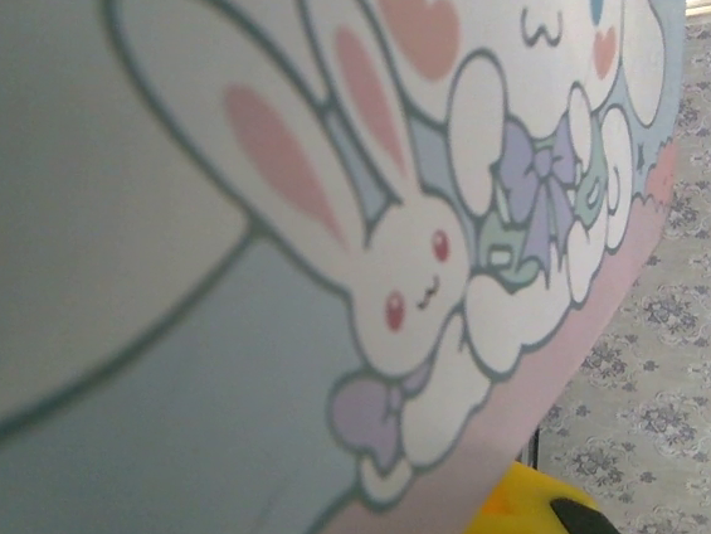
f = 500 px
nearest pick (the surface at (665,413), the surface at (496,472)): the surface at (496,472)
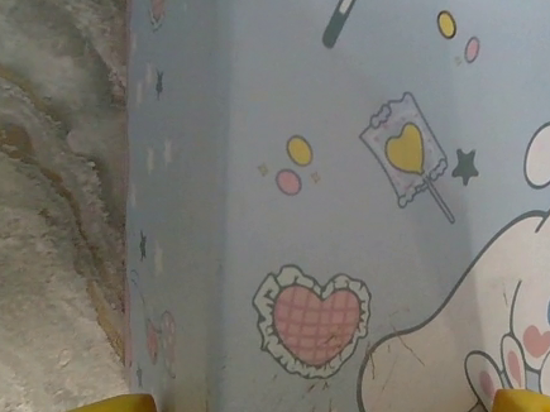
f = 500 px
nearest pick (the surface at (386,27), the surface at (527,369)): the surface at (386,27)
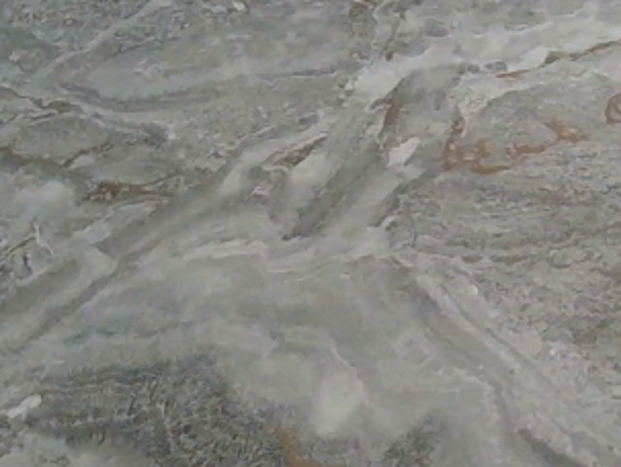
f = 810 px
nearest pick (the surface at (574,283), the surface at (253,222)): the surface at (574,283)
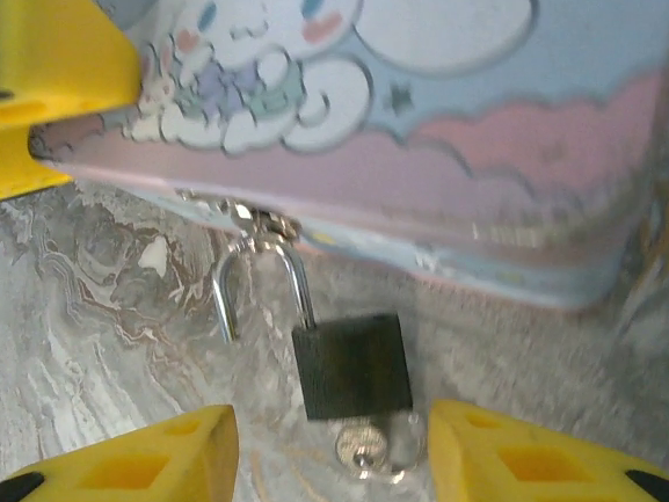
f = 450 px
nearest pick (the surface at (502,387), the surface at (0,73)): the surface at (0,73)
